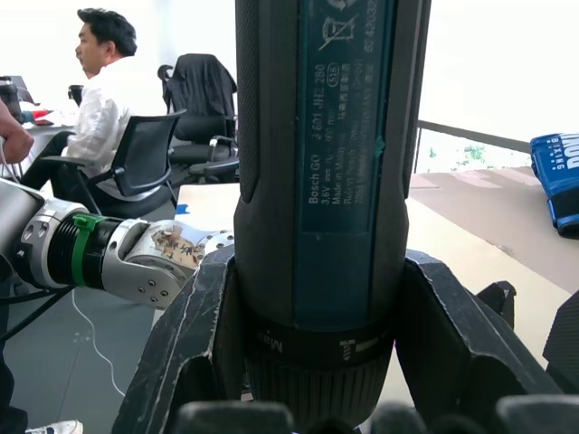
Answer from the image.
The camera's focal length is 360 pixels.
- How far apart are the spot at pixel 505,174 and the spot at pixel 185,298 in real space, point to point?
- It's about 85.9 centimeters.
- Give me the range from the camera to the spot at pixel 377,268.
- Somewhere near 6.9 centimeters.
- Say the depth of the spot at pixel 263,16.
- Looks like 5.8 centimeters.
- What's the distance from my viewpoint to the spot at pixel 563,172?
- 55.9 centimeters, roughly.
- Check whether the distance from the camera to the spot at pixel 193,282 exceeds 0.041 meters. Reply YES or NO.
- YES
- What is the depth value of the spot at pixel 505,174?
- Roughly 77.4 centimeters from the viewpoint.
